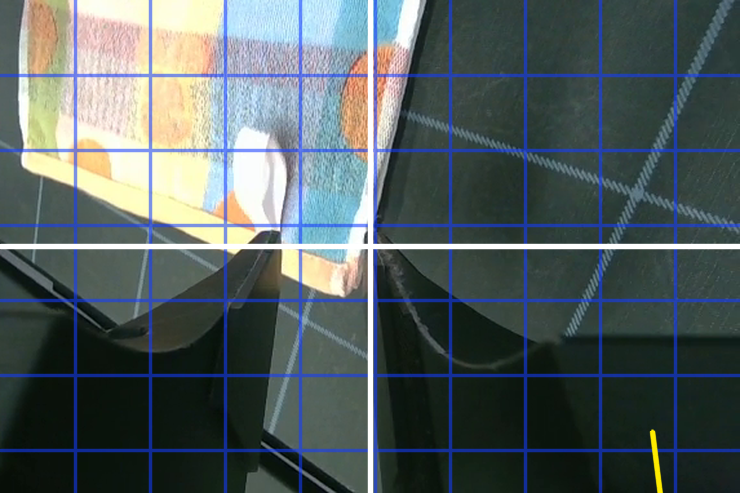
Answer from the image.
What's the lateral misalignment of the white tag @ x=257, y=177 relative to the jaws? 2.8 centimeters left
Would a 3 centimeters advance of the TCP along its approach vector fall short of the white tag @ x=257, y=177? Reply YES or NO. YES
